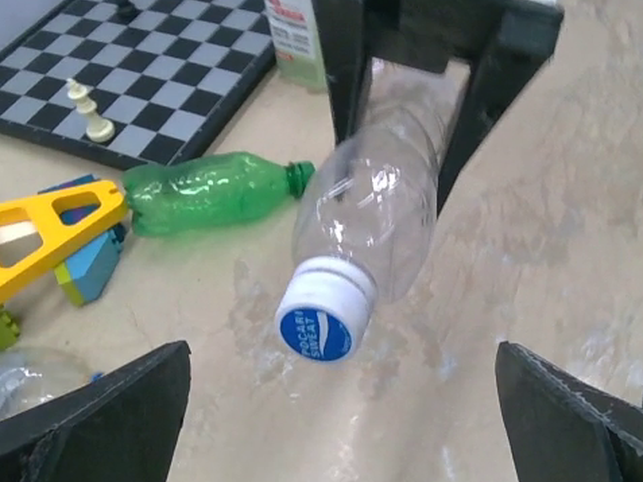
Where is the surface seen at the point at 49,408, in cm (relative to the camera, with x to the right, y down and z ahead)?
(-5.1, 3.2, 10.1)

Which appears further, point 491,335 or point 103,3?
point 103,3

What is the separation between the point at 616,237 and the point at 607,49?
10.64 inches

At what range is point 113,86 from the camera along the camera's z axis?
1.943ft

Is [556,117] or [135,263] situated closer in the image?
[135,263]

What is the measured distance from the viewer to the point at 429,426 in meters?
0.359

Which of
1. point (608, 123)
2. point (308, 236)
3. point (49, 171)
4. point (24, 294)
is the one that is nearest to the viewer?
point (308, 236)

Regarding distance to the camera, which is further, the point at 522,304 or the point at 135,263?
the point at 135,263

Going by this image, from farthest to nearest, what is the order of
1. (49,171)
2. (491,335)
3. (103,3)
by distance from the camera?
(103,3) > (49,171) > (491,335)

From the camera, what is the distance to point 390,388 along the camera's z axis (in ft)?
1.245

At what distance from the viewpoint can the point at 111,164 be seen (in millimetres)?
529

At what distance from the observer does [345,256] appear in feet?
0.593

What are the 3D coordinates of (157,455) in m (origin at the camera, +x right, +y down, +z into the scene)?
(-0.039, 0.052, 0.126)

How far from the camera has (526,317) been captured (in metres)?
0.399

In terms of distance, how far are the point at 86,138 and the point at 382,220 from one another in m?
0.448

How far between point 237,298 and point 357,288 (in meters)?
0.283

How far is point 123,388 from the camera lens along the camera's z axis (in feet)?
0.367

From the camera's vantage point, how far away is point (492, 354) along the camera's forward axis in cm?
38.4

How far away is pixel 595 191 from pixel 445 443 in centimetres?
27.3

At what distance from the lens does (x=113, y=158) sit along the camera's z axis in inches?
20.81

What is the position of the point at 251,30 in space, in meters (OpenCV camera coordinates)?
(-0.079, -0.242, 0.628)

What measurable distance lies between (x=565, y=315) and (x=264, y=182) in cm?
27.2

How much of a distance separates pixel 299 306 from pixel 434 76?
0.169 metres
